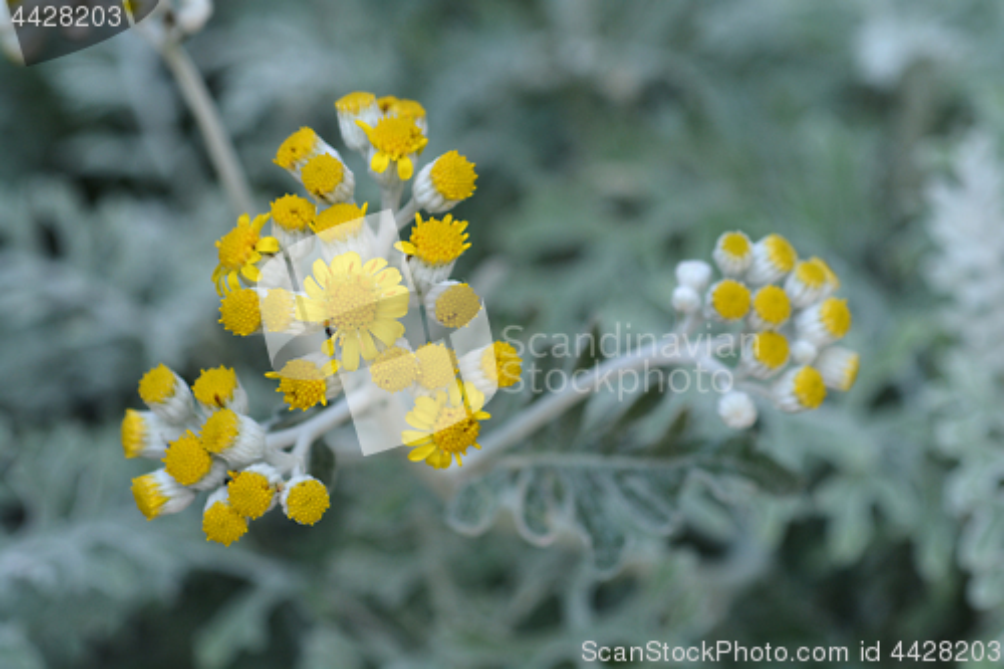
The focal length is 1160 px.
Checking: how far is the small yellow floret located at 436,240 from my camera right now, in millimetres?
138
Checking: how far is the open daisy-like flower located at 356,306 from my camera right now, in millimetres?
134
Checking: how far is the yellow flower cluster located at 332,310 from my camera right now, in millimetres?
134
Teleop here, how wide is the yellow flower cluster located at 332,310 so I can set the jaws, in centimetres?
3.7
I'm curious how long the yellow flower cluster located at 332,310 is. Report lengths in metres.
0.053
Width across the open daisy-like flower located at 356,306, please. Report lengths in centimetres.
1.2
